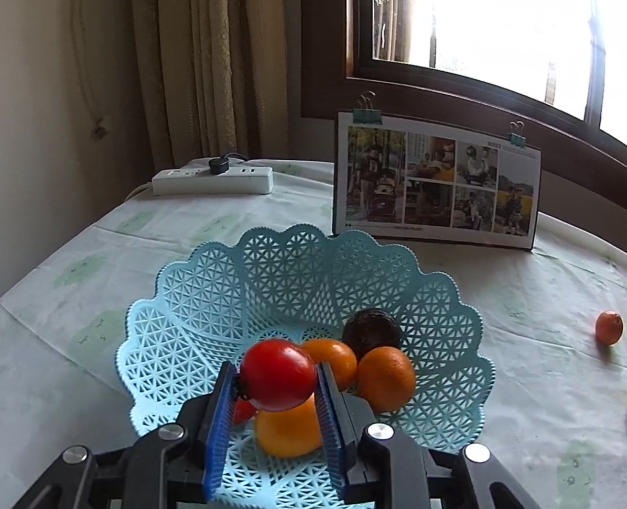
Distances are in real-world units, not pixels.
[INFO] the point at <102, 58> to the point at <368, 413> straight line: 33.4 inches
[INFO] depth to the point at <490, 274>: 12.9 inches
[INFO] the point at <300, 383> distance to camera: 4.0 inches
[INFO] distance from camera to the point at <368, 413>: 3.4 inches
